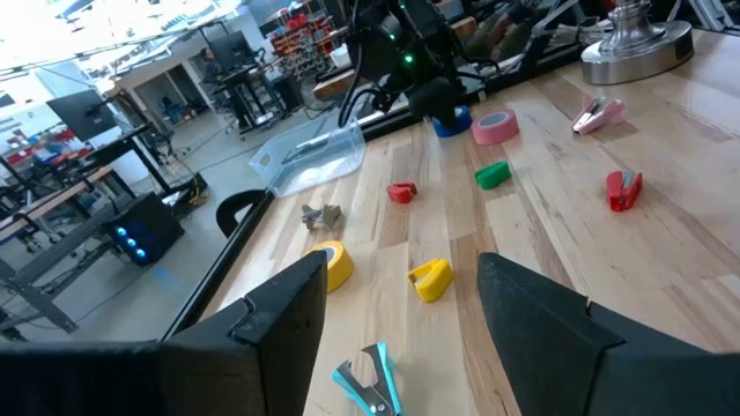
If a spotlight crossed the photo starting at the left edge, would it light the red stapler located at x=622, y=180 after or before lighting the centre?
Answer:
after
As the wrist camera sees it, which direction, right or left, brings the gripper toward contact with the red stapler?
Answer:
right
